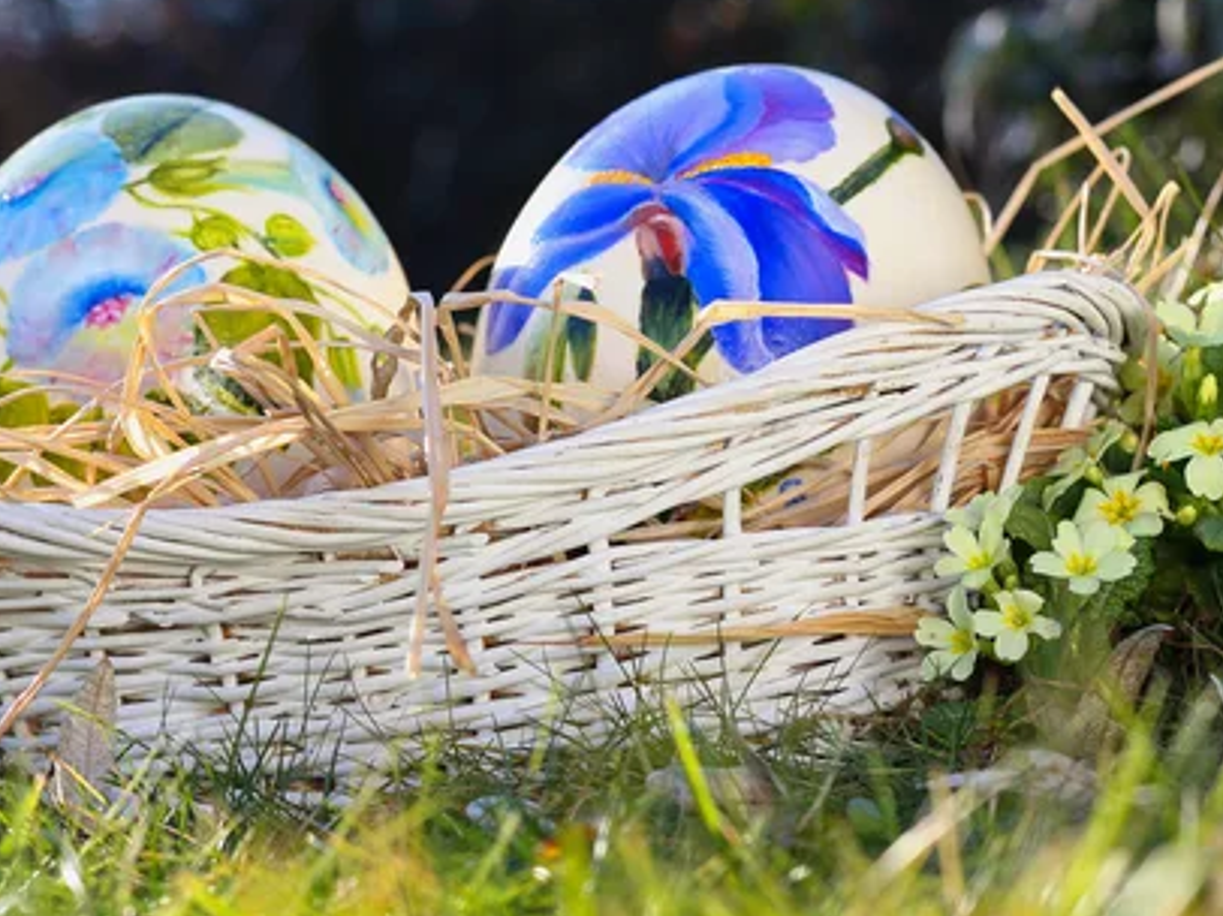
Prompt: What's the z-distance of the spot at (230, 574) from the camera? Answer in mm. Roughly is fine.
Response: 782 mm

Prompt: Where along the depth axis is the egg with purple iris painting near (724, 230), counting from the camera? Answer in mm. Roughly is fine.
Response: 829 mm

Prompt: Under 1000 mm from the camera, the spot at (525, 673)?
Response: Yes

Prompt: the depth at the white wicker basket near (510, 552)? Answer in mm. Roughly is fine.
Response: 773 mm

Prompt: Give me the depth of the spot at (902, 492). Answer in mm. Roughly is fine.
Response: 811 mm

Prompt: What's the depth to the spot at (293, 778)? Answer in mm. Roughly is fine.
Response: 787 mm

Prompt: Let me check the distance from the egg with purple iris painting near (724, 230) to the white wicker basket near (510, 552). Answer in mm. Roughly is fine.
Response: 116 mm

